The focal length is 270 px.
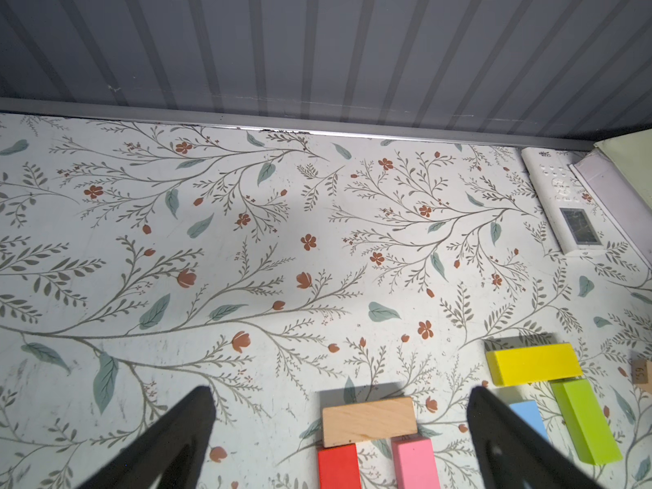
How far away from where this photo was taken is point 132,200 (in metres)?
0.282

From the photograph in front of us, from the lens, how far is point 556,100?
39.3cm

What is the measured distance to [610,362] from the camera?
0.909ft

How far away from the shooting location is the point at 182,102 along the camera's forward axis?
0.363 m

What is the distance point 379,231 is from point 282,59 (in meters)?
0.220

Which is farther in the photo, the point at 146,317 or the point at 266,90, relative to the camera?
the point at 266,90

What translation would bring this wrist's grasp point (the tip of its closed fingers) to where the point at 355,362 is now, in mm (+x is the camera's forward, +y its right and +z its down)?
(150, 23, 49)

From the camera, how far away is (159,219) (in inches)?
10.90

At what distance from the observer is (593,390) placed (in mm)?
262

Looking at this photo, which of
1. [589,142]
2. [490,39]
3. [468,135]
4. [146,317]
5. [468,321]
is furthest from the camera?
[589,142]

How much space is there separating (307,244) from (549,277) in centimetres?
28.7

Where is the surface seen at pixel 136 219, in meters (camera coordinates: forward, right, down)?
(0.274, -0.182, -0.022)

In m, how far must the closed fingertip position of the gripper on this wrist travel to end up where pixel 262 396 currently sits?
0.156

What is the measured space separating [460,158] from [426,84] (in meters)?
0.104

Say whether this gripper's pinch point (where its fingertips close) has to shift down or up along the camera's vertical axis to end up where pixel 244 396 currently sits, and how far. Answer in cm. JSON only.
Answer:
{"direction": "down", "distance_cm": 6.4}

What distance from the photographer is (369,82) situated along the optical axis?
354mm

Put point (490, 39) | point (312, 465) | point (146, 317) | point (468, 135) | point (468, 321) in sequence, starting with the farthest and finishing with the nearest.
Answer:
point (468, 135), point (490, 39), point (468, 321), point (146, 317), point (312, 465)

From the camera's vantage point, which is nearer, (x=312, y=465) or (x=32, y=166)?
(x=312, y=465)

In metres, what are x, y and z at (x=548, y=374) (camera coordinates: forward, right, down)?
(0.249, 0.210, 0.115)

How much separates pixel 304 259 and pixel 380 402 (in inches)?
5.42

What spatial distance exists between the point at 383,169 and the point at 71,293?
32.9 centimetres

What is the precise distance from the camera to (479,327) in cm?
27.4

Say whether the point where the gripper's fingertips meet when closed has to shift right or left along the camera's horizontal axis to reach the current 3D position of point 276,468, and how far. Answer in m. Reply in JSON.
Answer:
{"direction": "left", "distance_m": 0.041}

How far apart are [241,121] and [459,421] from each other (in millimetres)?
393

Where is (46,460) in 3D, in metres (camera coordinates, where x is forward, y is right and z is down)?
(0.195, -0.188, 0.136)

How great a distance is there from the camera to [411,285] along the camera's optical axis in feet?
0.931
